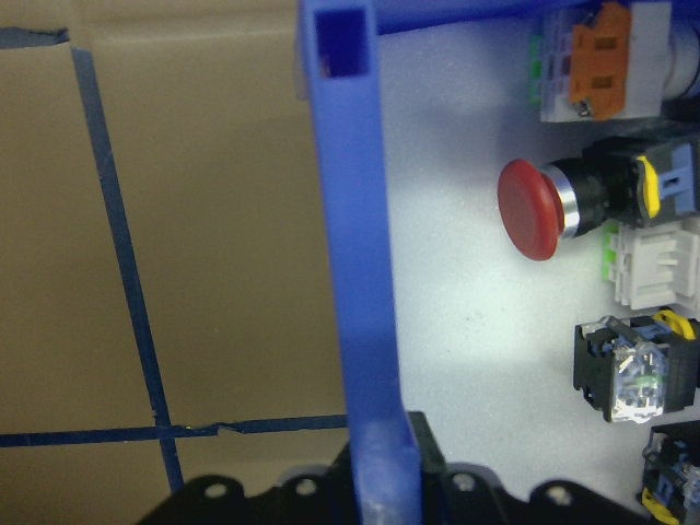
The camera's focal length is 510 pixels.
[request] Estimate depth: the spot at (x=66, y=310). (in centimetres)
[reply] I'd say 30.4 centimetres.
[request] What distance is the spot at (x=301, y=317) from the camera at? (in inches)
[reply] It's about 12.1 inches away.
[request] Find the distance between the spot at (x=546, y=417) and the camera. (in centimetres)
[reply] Around 23.4 centimetres.
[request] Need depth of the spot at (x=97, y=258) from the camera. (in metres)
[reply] Approximately 0.294 metres.
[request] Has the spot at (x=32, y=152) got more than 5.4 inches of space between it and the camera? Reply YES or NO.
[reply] YES
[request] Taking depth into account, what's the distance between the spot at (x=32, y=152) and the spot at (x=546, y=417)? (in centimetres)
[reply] It's about 29.8 centimetres.
